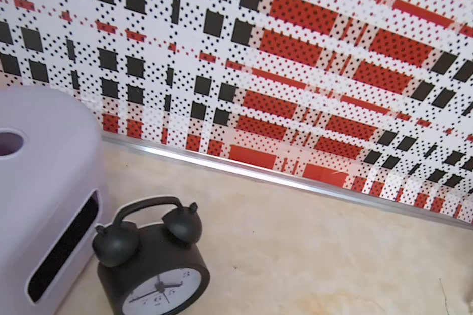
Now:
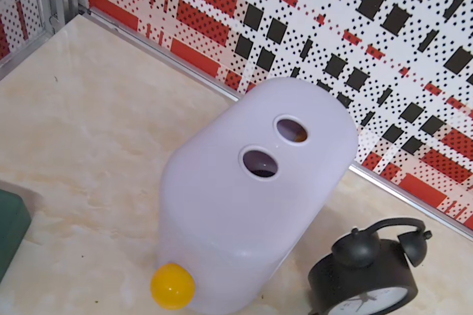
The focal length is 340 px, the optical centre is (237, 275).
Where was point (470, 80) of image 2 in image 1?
[234, 39]
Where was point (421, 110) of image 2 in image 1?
[210, 81]
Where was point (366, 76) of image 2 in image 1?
[141, 61]
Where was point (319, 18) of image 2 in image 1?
[64, 16]
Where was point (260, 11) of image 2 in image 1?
[4, 23]
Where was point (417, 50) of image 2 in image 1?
[172, 23]
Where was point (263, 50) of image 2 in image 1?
[31, 62]
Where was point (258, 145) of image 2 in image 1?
out of view
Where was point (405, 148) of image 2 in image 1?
[217, 121]
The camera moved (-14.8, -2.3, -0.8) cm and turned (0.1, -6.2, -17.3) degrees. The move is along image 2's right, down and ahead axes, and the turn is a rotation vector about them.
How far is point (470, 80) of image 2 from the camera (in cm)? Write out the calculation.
Match in image 1: (234, 39)
Lens distortion: small, but non-square pixels can throw off triangulation
Estimated depth ≈ 37.1 cm
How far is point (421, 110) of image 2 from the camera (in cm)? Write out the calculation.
Match in image 1: (210, 81)
Lens distortion: small, but non-square pixels can throw off triangulation
Estimated depth ≈ 41.4 cm
